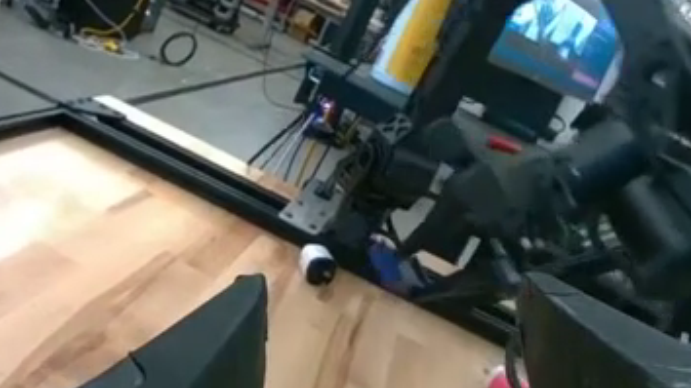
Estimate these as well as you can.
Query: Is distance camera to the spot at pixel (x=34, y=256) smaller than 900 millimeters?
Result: yes
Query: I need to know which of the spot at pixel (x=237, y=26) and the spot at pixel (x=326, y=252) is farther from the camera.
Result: The spot at pixel (x=237, y=26) is further away.
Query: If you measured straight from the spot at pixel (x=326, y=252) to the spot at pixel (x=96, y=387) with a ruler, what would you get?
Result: Looks like 600 millimeters.
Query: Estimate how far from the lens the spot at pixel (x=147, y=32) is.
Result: Its depth is about 4992 millimeters.
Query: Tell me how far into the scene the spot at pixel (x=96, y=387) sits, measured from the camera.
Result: It's 66 millimeters away.
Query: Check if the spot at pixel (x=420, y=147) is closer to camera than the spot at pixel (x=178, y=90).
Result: yes
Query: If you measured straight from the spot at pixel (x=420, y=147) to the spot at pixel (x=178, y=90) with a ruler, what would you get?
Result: They're about 3702 millimeters apart.
